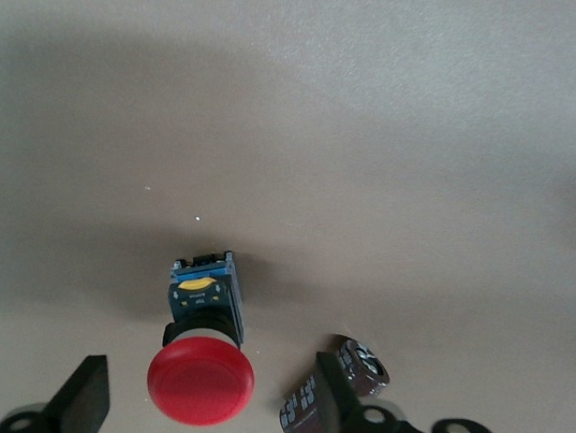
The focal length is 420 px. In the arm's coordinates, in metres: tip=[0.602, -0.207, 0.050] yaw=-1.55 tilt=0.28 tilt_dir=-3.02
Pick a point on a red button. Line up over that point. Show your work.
Red button: at (200, 379)
Going straight down, the gripper lands at: (213, 368)
Error right in the picture ≈ -0.004 m
Error up in the picture ≈ 0.011 m, after correcting for the viewing angle (in raw pixels, the point is below the landing spot)
Picture right, in the arm's axes = (cos(yaw), sin(yaw)) = (cos(-1.55), sin(-1.55)) = (0.021, -1.000)
Picture up, in the arm's axes = (-sin(yaw), cos(yaw)) = (1.000, 0.021)
Move = error right × picture right + error up × picture up = -0.004 × (0.021, -1.000) + 0.011 × (1.000, 0.021) = (0.011, 0.004) m
Goal = tip + move = (0.602, -0.207) + (0.011, 0.004) = (0.613, -0.203) m
Distance to move = √(0.011² + 0.004²) = 0.012 m
Lined up already (within 0.02 m)? 0.012 < 0.02, so yes
